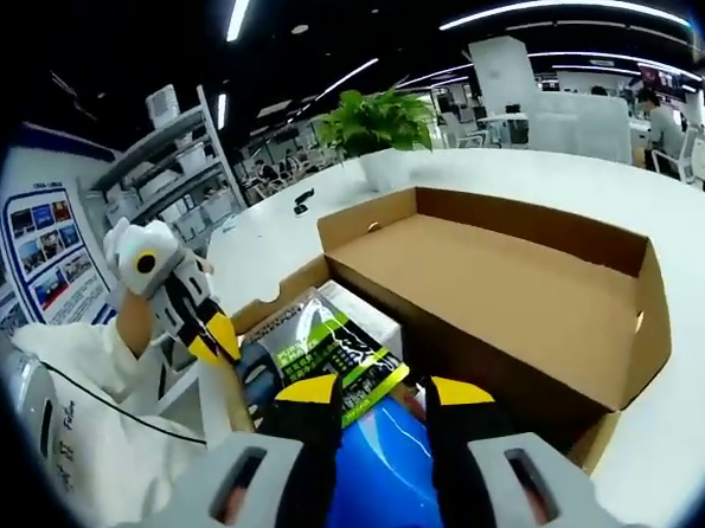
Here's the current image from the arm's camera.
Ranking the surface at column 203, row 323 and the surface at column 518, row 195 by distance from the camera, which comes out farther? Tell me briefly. The surface at column 518, row 195.
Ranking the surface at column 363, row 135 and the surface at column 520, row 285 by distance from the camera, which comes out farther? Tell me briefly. The surface at column 363, row 135.
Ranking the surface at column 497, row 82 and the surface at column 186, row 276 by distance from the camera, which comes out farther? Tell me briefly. The surface at column 497, row 82.
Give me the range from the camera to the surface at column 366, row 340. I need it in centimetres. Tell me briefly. Looks like 18.3 centimetres.
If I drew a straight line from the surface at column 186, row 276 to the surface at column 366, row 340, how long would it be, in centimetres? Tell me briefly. The distance is about 19.9 centimetres.
